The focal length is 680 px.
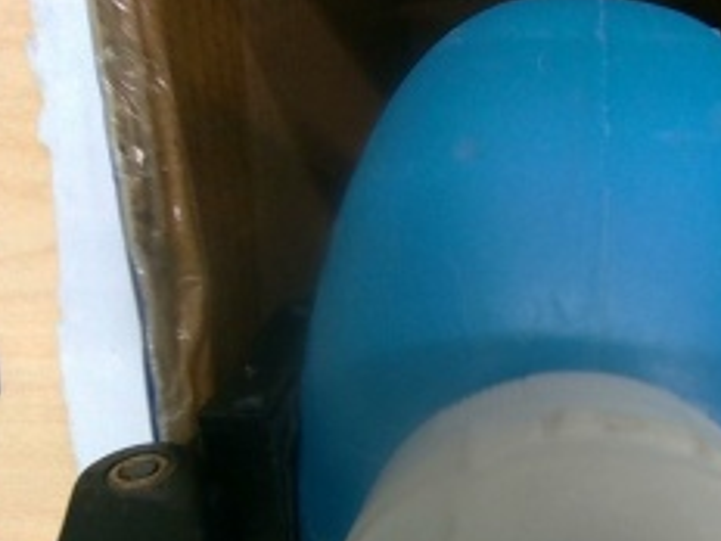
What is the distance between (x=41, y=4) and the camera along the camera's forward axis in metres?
0.26

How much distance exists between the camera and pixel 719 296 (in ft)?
0.20

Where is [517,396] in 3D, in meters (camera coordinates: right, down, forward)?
(0.014, 0.011, 0.060)

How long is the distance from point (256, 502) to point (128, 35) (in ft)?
0.17

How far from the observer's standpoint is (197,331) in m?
0.07

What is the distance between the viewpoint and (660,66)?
0.220 ft

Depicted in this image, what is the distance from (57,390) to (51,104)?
0.12 metres

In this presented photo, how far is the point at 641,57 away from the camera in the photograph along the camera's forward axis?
0.07m

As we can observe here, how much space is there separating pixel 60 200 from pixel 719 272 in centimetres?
25.6

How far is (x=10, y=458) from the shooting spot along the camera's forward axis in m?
0.32

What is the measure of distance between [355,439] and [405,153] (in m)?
0.03

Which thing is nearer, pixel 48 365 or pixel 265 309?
pixel 265 309

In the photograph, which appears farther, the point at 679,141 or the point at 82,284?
the point at 82,284

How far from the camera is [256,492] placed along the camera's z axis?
7.3cm

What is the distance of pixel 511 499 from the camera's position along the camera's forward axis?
0.161 ft

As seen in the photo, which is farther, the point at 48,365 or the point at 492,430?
the point at 48,365

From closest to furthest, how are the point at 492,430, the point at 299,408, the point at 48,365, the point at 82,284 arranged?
the point at 492,430 < the point at 299,408 < the point at 82,284 < the point at 48,365

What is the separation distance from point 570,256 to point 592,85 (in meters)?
0.02

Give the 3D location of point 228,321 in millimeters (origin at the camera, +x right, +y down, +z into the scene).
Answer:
(-15, 6, 80)

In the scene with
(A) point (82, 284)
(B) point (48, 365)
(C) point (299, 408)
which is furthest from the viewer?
(B) point (48, 365)

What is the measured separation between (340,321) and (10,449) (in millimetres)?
297

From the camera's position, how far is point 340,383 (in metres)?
0.07

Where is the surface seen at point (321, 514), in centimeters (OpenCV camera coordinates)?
(-0.4, 2.6, 7.4)
